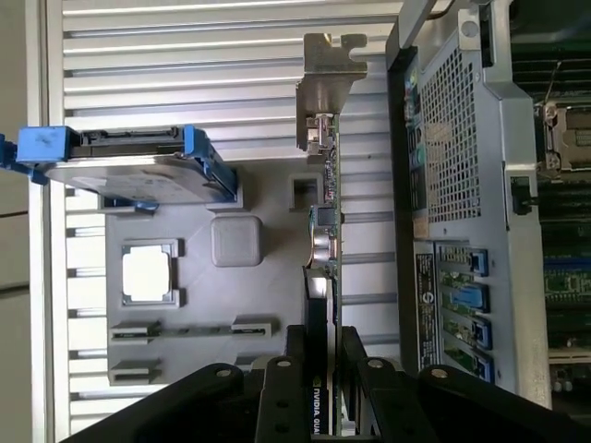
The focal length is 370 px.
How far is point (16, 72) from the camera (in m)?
1.237
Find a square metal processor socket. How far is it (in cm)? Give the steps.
Pixel: (149, 260)
Edge pixels: (153, 239), (153, 307)
Apparent size = 307 − 239 = 68 px
Physical size ≈ 6.3 cm
Depth = focal length × physical size / apparent size = 370 × 6.3 / 68 = 34.3 cm
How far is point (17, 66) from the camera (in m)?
1.230
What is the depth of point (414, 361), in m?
0.331
